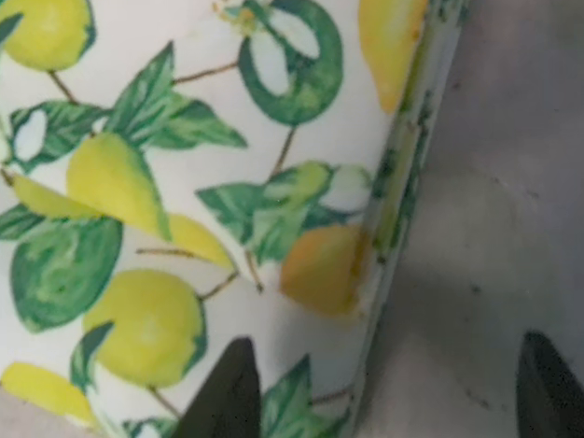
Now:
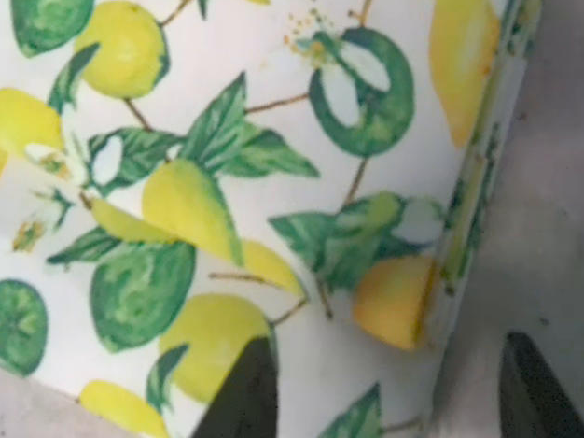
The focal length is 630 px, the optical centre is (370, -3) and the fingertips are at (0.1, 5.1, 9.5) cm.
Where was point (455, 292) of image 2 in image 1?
[387, 262]
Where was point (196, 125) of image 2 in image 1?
[123, 97]
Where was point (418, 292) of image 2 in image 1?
[348, 262]
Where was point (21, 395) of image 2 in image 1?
out of view
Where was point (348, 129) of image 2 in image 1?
[277, 97]
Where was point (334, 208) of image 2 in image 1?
[262, 178]
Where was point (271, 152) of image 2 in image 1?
[198, 123]
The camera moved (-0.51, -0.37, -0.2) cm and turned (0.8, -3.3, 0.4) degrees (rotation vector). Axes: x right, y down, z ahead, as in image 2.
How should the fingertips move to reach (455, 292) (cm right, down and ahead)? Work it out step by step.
Match in image 1: (387, 262)
Lens distortion: small
Corrected for the turn = (387, 262) rotated by (-0.8, 3.3, -0.4) degrees = (426, 273)
Shift in x = 426 − 455 = -29 px
Pixels from centre = 426 − 370 = 56 px
Depth = (focal length × move right − pixels from centre × move ahead) ÷ shift = (630 × (-0.51) − 56 × (-0.2)) ÷ (-29) = (-321.3 − (-11.2)) ÷ (-29) = -310.1 ÷ (-29) = 10.7 cm
Right of the camera ≈ 1.5 cm
Down from the camera ≈ 4.7 cm
Offset = (right, down, depth) − fingertips = (1.5, 4.7, 10.7) − (0.1, 5.1, 9.5) = (1.4, -0.4, 1.2) cm
Would the fingertips close on that exact spot? maybe
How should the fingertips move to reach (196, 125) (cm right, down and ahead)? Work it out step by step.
Match in image 1: (123, 97)
Lens distortion: small
Corrected for the turn = (123, 97) rotated by (-0.8, 3.3, -0.4) degrees = (164, 105)
Shift in x = 164 − 196 = -32 px
Pixels from centre = 164 − 370 = -206 px
Depth = (focal length × move right − pixels from centre × move ahead) ÷ shift = (630 × (-0.51) − (-206) × (-0.2)) ÷ (-32) = (-321.3 − 41.2) ÷ (-32) = -362.5 ÷ (-32) = 11.3 cm
Right of the camera ≈ -3.1 cm
Down from the camera ≈ 2.1 cm
Offset = (right, down, depth) − fingertips = (-3.1, 2.1, 11.3) − (0.1, 5.1, 9.5) = (-3.2, -3.0, 1.8) cm
Would the fingertips close on that exact spot? no
